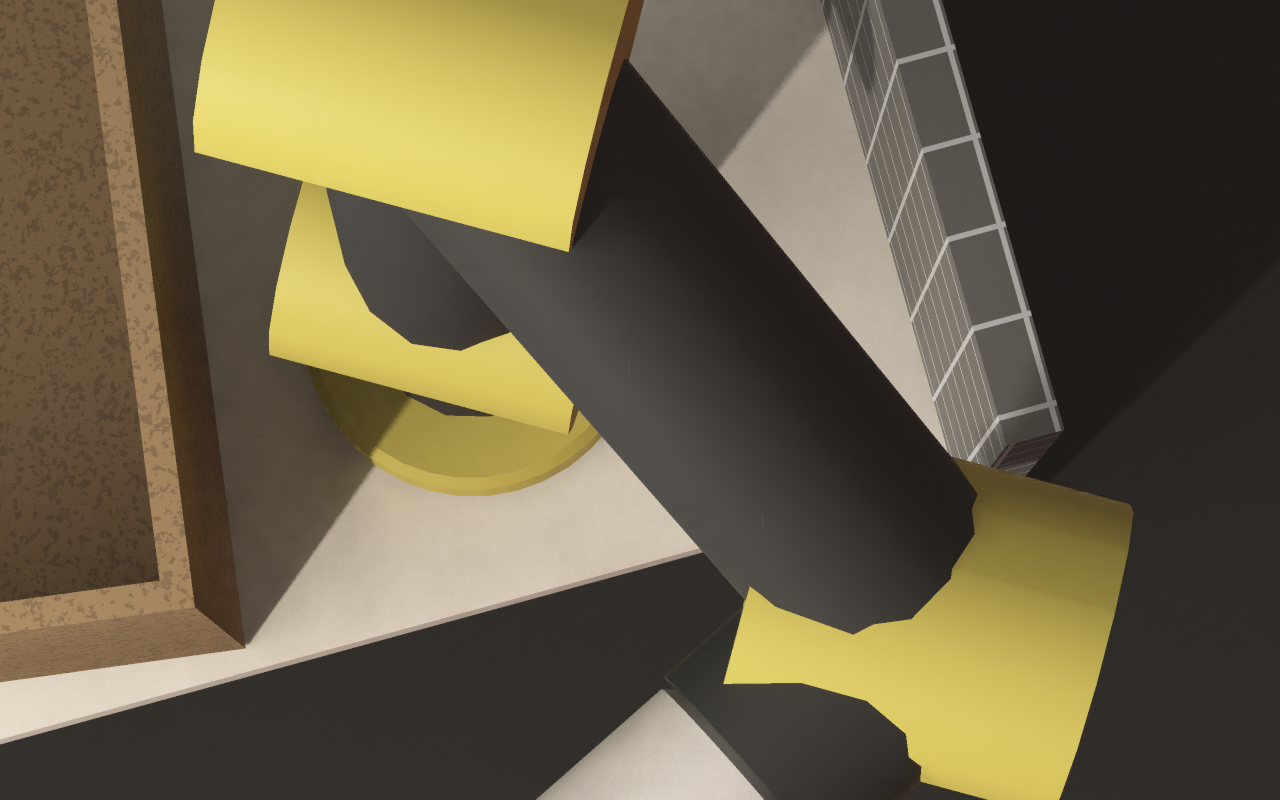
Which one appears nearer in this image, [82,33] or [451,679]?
[82,33]

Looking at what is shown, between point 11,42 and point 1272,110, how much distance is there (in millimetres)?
1031

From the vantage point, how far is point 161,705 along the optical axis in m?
2.671

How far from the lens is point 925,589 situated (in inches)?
56.07

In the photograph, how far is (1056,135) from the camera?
2.708 meters

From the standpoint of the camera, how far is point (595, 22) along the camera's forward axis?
1.280m

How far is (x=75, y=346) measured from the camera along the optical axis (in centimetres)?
184.9

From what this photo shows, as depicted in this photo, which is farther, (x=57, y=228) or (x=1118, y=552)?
(x=57, y=228)

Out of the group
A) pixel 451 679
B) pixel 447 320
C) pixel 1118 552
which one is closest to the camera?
pixel 1118 552

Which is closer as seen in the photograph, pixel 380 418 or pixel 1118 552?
pixel 1118 552

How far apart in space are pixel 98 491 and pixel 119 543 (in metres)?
0.021

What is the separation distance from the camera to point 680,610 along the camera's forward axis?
2.678 m

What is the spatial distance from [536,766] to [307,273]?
1.079 meters

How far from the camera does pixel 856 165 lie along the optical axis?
6.109ft

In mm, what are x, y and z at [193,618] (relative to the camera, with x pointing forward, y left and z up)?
(1666, 151, -74)

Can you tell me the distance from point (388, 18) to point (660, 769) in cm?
26.9

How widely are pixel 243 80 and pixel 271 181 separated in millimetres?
572

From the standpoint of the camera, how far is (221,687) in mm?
2673

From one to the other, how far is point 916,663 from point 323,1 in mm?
283

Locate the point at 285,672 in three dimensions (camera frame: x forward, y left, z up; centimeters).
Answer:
(267.4, 19.2, -14.8)

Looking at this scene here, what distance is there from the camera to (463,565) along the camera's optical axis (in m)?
1.845

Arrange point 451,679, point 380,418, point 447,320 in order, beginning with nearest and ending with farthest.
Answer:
point 447,320
point 380,418
point 451,679

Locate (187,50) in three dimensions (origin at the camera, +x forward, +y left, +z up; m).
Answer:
(1.866, 0.171, 0.132)
